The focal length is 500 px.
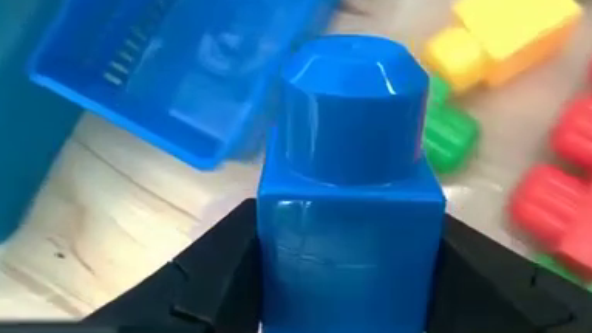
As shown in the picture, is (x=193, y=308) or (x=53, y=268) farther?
(x=53, y=268)

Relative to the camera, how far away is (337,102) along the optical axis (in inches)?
3.06

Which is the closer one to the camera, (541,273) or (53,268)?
(541,273)

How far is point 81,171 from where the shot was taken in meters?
0.271

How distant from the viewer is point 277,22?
0.837 feet

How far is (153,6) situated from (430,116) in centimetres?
16.1

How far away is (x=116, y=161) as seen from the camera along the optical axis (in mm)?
267

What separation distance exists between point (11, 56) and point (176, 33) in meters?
0.084

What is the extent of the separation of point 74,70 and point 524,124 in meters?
0.207

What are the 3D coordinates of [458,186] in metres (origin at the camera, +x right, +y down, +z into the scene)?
(0.068, 0.008, 0.212)

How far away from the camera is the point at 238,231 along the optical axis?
89 millimetres

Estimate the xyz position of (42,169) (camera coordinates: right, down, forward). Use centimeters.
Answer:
(-13.6, 0.2, 26.8)

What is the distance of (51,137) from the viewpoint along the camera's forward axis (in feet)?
0.860

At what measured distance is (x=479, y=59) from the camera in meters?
0.195

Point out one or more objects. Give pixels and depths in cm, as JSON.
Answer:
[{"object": "small blue brick", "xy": [350, 203], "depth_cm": 8.2}]

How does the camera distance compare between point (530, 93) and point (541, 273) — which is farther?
point (530, 93)

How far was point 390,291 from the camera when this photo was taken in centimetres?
8.9

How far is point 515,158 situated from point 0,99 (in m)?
0.225
